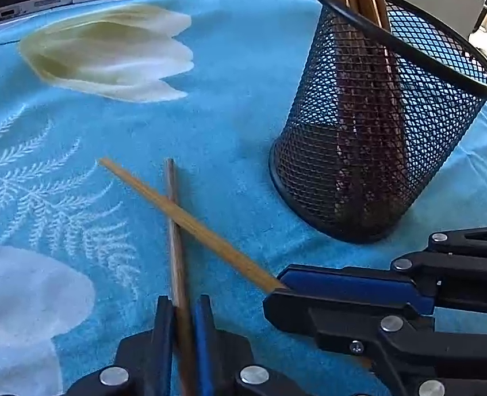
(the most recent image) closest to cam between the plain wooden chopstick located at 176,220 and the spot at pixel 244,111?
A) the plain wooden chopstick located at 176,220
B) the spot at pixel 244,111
A) the plain wooden chopstick located at 176,220
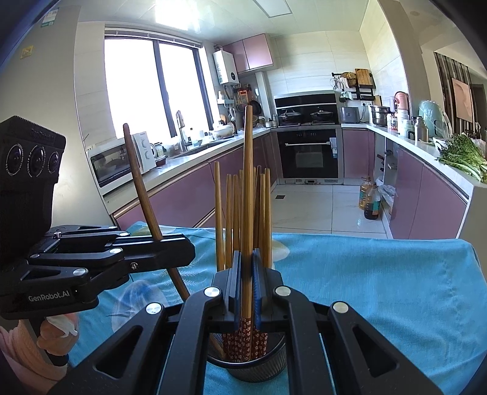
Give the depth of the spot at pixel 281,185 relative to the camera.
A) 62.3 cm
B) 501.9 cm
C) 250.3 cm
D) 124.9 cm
C) 250.3 cm
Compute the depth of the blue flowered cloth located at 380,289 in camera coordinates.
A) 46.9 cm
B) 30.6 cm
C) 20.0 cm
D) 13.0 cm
C) 20.0 cm
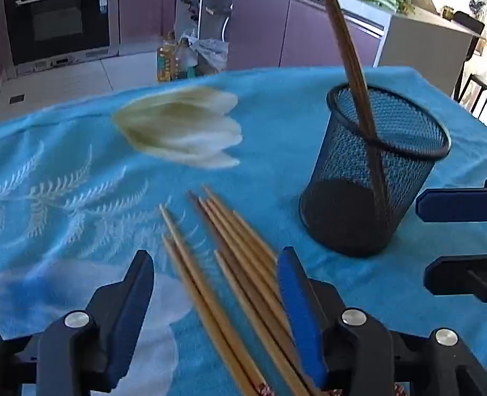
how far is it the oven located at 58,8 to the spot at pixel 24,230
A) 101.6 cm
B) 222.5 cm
B) 222.5 cm
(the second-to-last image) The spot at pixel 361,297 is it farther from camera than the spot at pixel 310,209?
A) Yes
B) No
B) No
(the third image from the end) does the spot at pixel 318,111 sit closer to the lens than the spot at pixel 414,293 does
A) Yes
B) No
B) No
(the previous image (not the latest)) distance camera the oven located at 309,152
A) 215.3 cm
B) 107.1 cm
A) 215.3 cm
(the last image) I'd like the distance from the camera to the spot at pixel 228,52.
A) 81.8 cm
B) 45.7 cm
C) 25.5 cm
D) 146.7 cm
D) 146.7 cm
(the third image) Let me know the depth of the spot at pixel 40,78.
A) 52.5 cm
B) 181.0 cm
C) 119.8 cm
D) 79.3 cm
B) 181.0 cm
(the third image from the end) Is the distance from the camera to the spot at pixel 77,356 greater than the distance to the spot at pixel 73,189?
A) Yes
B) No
B) No
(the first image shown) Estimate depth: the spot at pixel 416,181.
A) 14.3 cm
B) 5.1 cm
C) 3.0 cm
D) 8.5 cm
A) 14.3 cm
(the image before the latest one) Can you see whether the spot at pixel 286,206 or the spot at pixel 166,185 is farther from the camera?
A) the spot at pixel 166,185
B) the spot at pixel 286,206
B) the spot at pixel 286,206
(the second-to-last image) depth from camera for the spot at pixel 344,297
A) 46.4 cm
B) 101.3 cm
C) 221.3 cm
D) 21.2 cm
D) 21.2 cm
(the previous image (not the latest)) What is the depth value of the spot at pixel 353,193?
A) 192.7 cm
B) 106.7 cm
A) 192.7 cm
